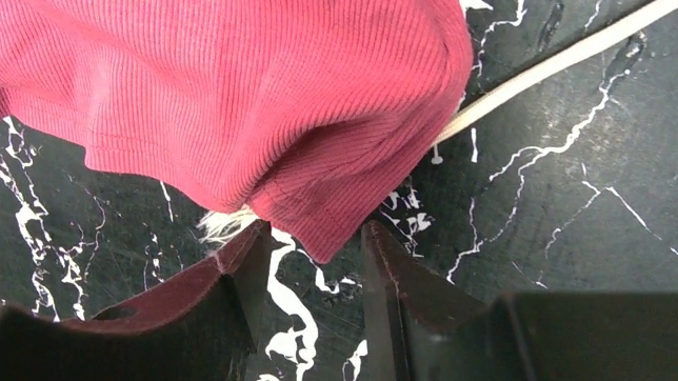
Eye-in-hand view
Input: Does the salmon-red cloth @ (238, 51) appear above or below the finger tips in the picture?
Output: above
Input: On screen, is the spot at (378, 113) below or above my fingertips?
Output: above
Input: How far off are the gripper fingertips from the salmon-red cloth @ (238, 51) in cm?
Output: 6.1cm
